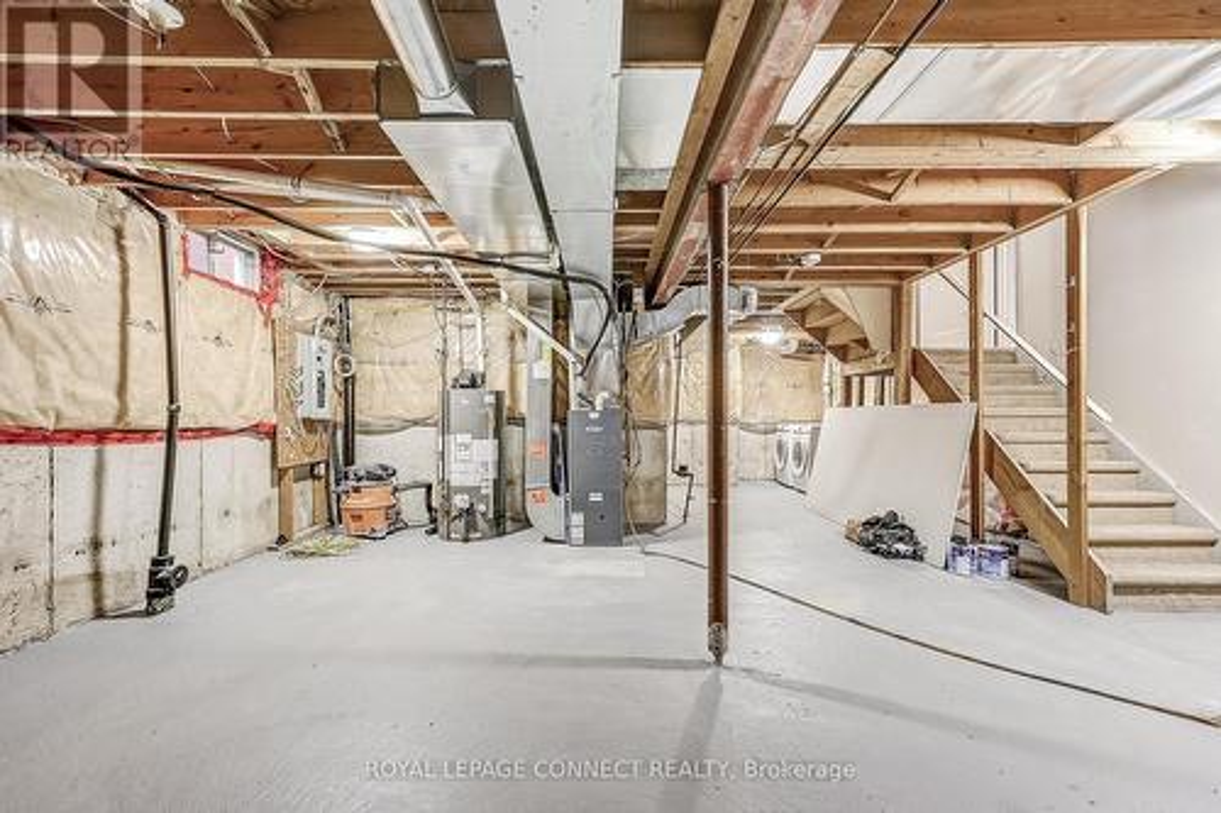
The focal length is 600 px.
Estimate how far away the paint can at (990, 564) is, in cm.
391.8
